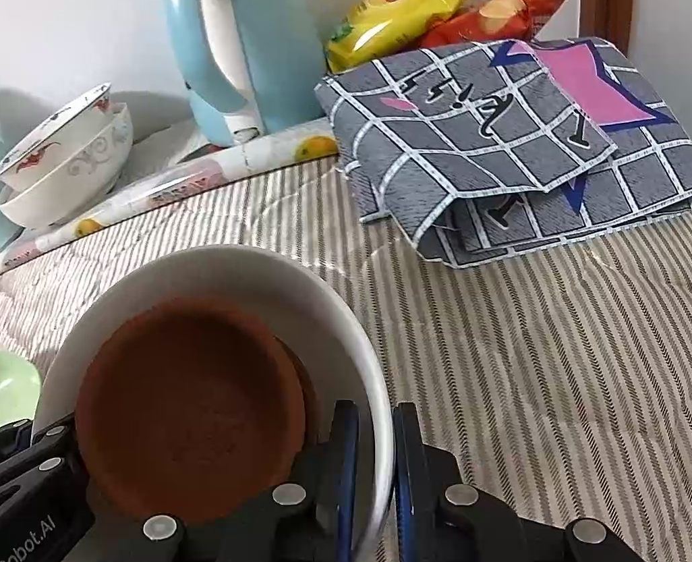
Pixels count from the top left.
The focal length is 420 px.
Prompt: Taking 0.22 metres as the threshold, is the spot at <218, 231> beyond it from the camera? True or false?
Response: true

Prompt: Depth reading at the spot at <349, 186>?
Response: around 0.318 metres

Prompt: What's the distance between the smaller brown bowl @ <190, 407> and the grey checked cloth @ <515, 146>?
Response: around 0.251 metres

Prompt: The grey checked cloth @ <515, 146>: more than 0.1 metres from the lens or not? True or false?
Response: true

Prompt: Need depth of the spot at <130, 177> from the camera.
Response: around 0.425 metres

Prompt: Check whether the distance from the camera to the smaller brown bowl @ <190, 407> is below 0.07 metres. True or false?
Response: false

